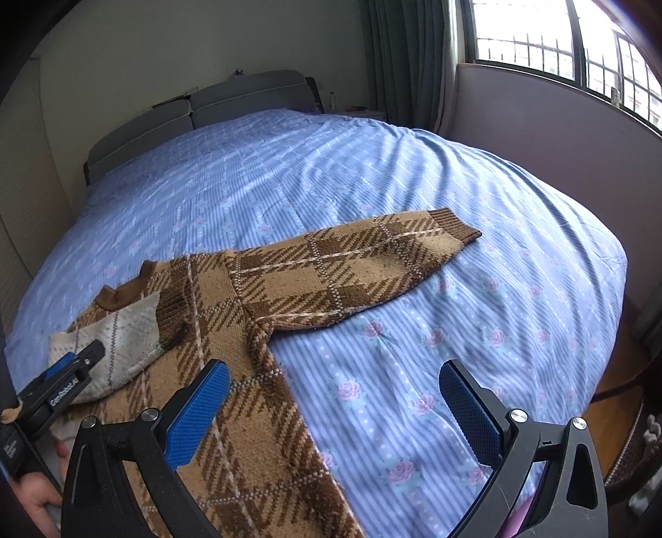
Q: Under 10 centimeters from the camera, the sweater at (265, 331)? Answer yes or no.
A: no
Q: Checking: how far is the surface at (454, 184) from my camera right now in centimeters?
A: 41.8 centimeters
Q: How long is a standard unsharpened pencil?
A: About 19 cm (7.5 inches)
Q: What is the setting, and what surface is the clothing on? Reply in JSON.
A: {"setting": "bedroom", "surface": "bed with a blue striped floral cover"}
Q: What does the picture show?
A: A brown plaid sweater lies partly folded on a bed with a blue striped floral cover, with black gripper jaws in the foreground and a hand holding another gripper at the left.
